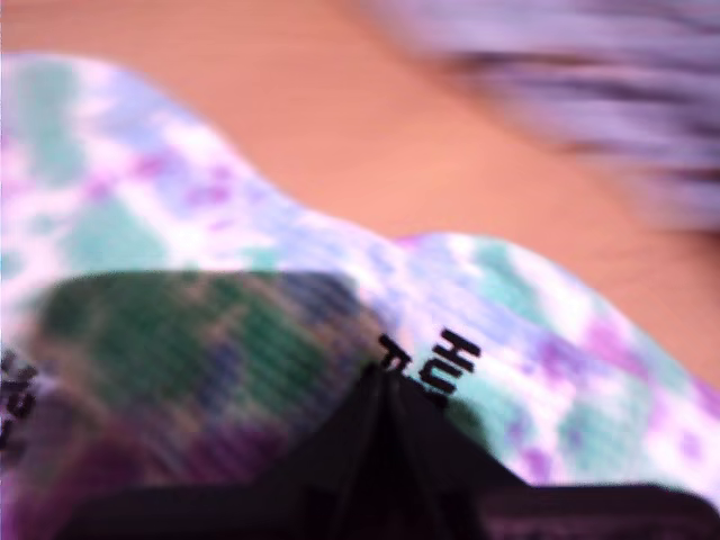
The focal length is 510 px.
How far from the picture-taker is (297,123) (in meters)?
0.16

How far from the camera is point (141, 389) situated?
117 millimetres

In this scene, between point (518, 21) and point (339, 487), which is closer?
point (339, 487)

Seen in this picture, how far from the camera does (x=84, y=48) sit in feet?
0.52

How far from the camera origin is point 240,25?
0.17m

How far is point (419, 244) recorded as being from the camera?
0.14 meters

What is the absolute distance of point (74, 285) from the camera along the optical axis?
0.12 m

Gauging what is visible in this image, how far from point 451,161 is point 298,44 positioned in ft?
0.21

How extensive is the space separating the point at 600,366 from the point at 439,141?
8.2 centimetres

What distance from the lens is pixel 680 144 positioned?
170 mm

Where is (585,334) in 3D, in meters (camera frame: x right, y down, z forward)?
(0.060, 0.016, 0.141)

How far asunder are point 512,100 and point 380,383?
0.351ft

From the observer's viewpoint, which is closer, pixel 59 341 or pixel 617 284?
pixel 59 341

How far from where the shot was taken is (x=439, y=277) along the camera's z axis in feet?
0.46

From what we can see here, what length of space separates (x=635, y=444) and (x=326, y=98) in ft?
0.43

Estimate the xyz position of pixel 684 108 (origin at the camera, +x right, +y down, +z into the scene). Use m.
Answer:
(0.104, -0.055, 0.168)
